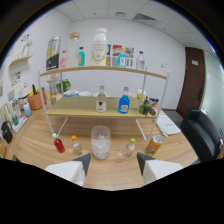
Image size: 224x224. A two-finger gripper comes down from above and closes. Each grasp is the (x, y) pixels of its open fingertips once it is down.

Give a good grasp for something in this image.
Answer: [[68, 144], [82, 141]]

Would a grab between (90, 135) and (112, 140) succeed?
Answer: Yes

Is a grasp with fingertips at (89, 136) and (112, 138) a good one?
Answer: Yes

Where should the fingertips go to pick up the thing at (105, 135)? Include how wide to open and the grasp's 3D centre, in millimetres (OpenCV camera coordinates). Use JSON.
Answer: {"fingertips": [[88, 137], [112, 137]], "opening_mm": 83, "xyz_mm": [-38, 86, 285]}

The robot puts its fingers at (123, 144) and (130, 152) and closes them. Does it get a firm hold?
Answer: No

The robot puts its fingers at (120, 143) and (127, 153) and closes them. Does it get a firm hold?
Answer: No

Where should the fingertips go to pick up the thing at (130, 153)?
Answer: [[121, 142], [140, 148]]

